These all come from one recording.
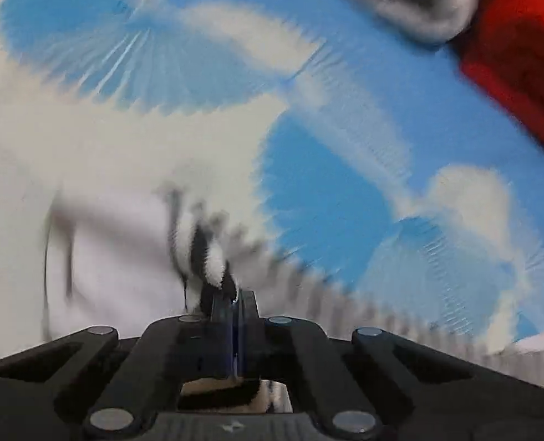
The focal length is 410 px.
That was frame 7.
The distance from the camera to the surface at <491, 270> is 15.4 inches.
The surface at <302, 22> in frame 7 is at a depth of 19.5 inches.
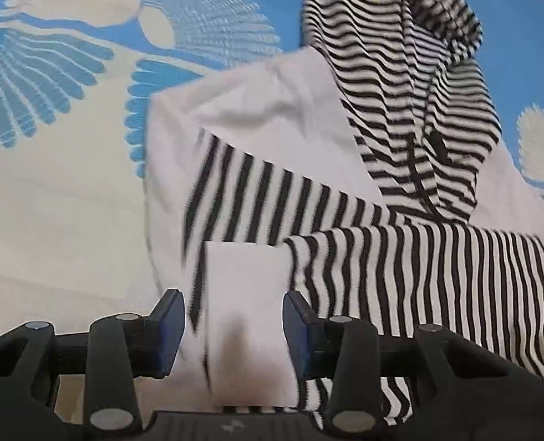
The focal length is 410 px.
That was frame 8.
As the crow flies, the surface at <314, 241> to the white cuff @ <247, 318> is 2.9 inches.
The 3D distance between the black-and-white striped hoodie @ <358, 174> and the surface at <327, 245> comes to 3.1 inches.
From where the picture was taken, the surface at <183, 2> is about 13.9 inches away.
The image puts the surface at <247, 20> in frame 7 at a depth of 17.3 inches.
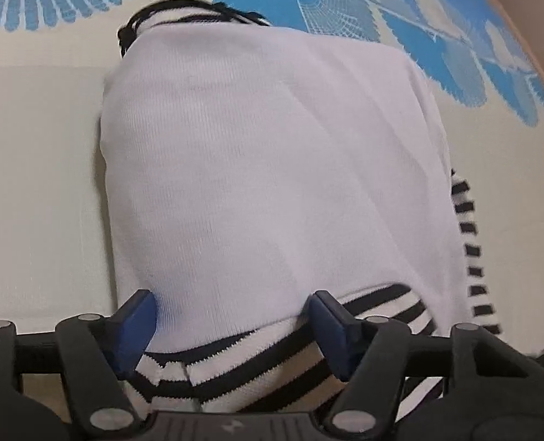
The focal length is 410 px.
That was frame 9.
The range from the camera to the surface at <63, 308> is 5.5 inches.
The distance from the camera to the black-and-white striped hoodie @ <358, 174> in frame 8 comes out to 13.4 inches.
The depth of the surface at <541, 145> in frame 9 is 22.7 inches.
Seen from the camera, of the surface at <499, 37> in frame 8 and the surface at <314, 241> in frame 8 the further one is the surface at <499, 37> in frame 8.
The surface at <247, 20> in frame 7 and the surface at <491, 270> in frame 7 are 15.3 inches apart.
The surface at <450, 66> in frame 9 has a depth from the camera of 18.5 inches.
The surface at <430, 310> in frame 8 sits 12.3 inches from the camera.
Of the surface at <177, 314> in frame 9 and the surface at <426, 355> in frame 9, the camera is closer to the surface at <426, 355> in frame 9.
